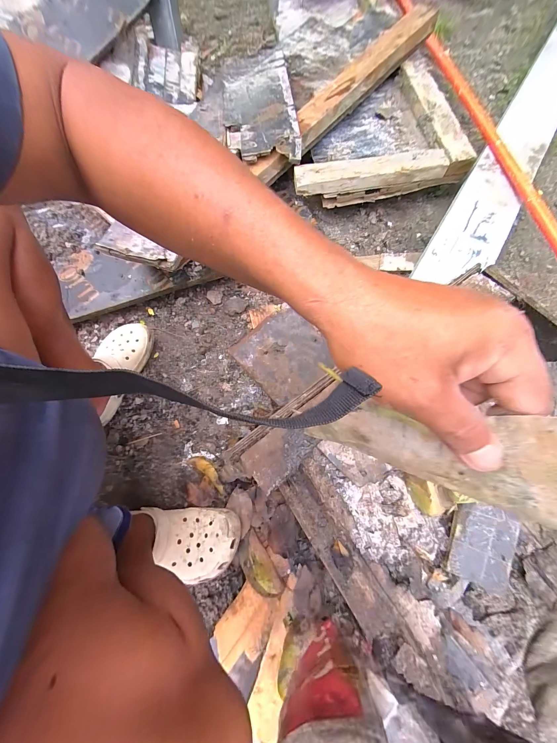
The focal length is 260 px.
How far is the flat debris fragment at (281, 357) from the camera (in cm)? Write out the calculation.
Opposite edges: (258, 325), (312, 385)
True size ~ 19.6 cm
Size in the image = sqrt((312 - 258)**2 + (385 - 325)**2) = 81 px
Depth = focal length * true size / size in the image = 260 * 19.6 / 81 = 62.9 cm
